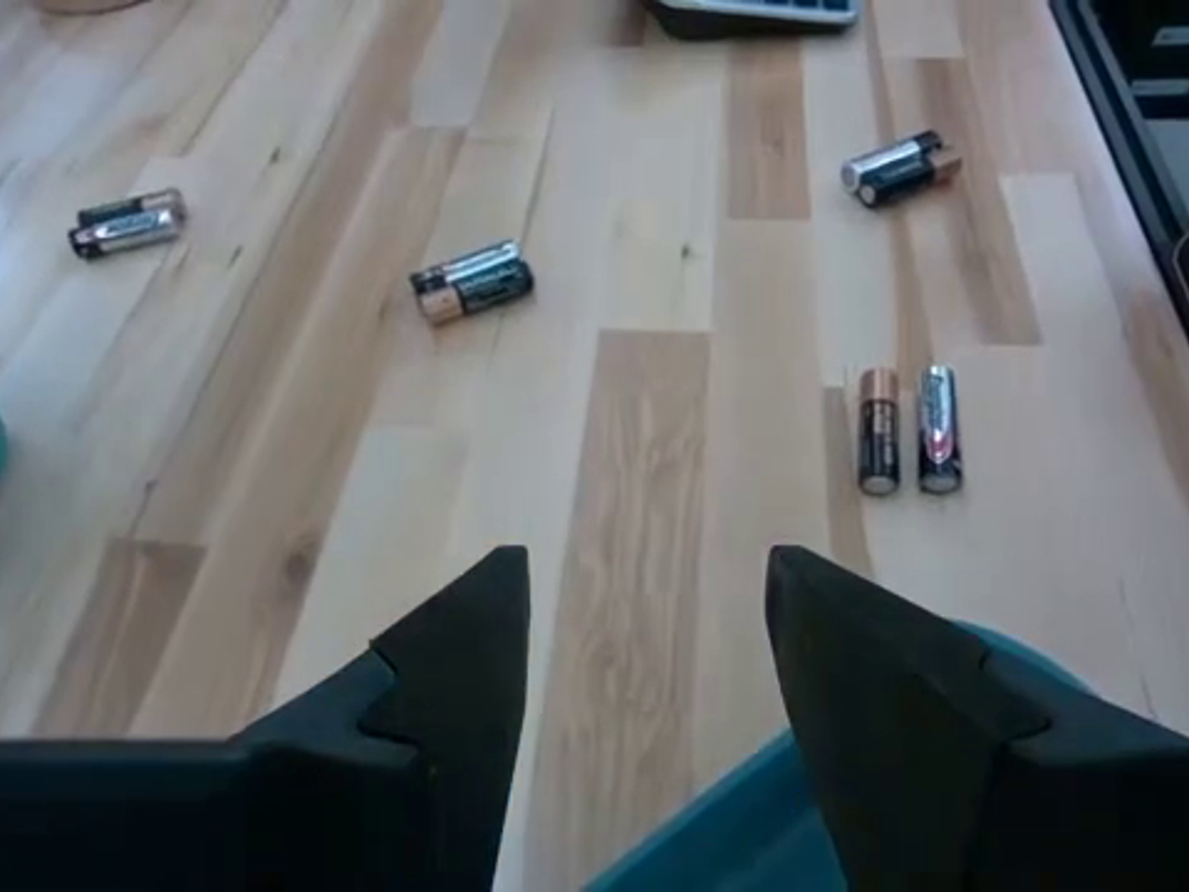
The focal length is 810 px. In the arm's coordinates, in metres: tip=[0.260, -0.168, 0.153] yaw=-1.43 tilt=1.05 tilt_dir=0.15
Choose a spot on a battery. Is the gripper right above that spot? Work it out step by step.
Battery: pixel (940, 392)
Spot straight below the gripper: (618, 868)
Offset right in the image ≈ 0.123 m
Offset up in the image ≈ 0.150 m
Image right, in the arm's axes = (cos(yaw), sin(yaw)) = (cos(-1.43), sin(-1.43)) = (0.140, -0.990)
Image up, in the arm's axes = (-sin(yaw), cos(yaw)) = (0.990, 0.140)
Move = offset right · image right + offset up · image up = 0.123 · (0.140, -0.990) + 0.150 · (0.990, 0.140) = (0.166, -0.101) m
New position = tip + move = (0.260, -0.168) + (0.166, -0.101) = (0.426, -0.269) m
Length of the move = √(0.166² + (-0.101)²) = 0.194 m
Lined up (within 0.02 m)? 0.194 ≥ 0.02, so no
